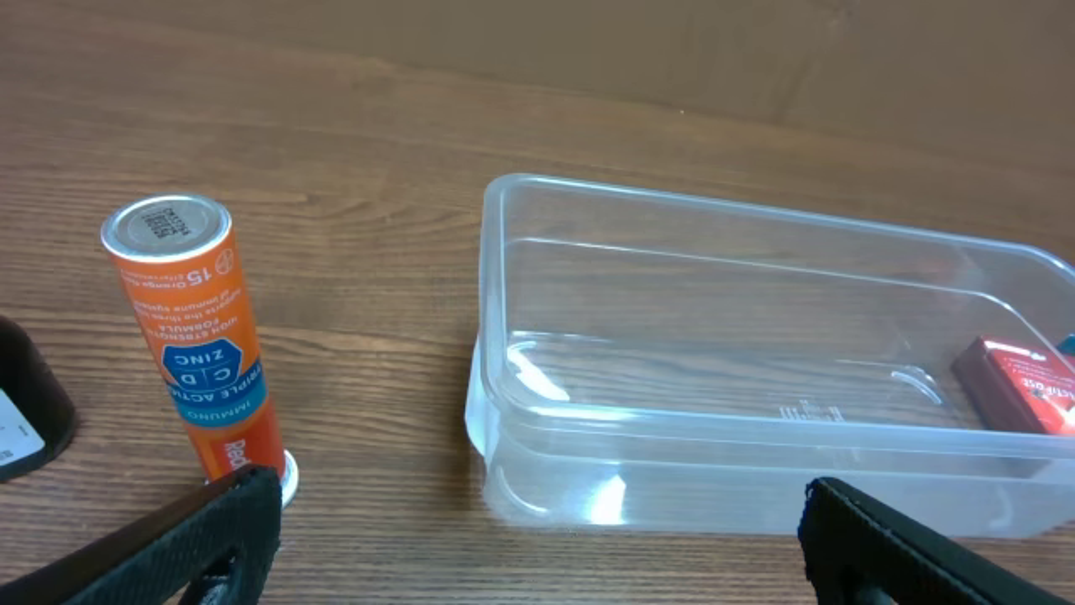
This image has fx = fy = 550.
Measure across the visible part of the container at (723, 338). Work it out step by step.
Real span ≈ 15.0 cm
Edges: (768, 532), (780, 211)
Span in the image = √((780 − 768)² + (532 − 211)²) = 321 px
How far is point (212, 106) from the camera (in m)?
0.42
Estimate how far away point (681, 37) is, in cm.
55.4
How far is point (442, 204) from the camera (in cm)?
39.1
